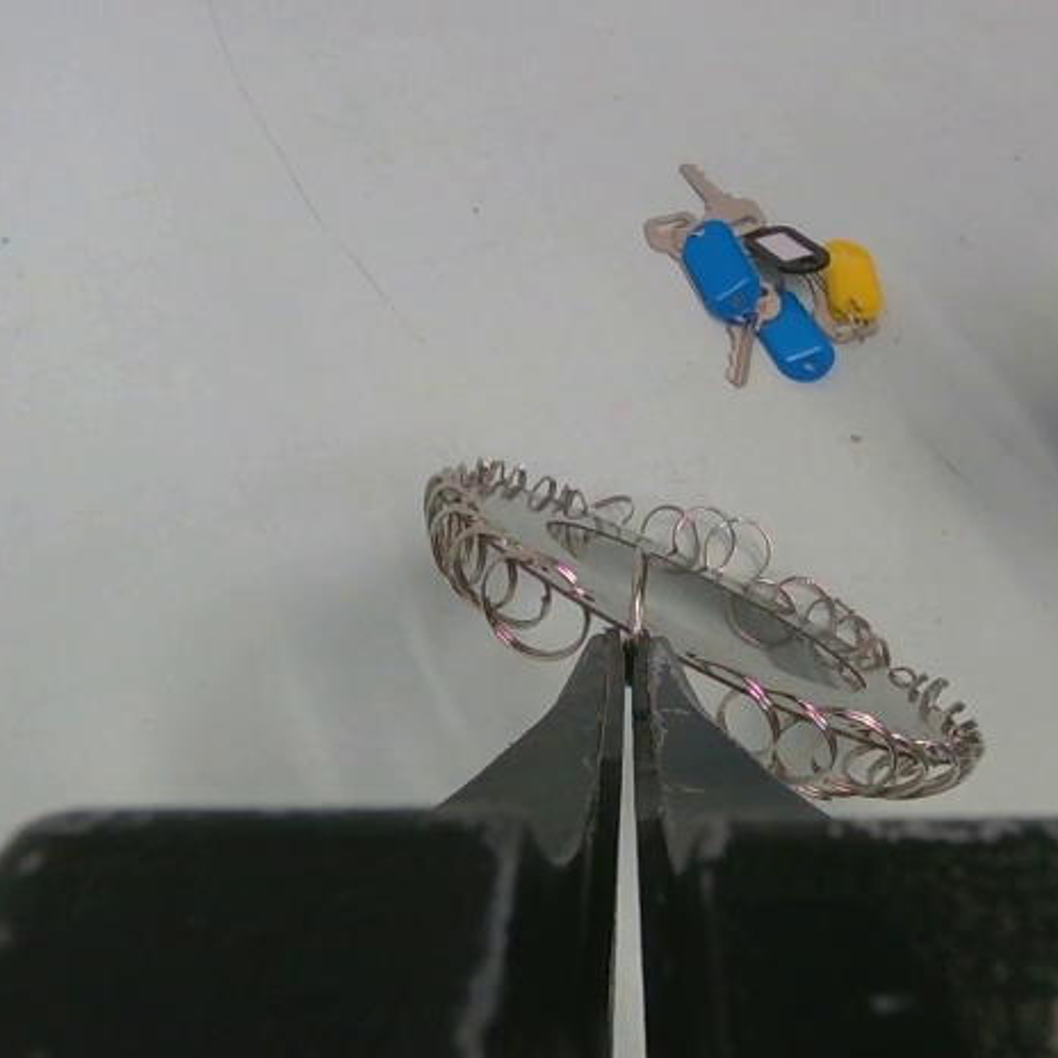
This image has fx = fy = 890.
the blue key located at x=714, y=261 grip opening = 2.3 centimetres
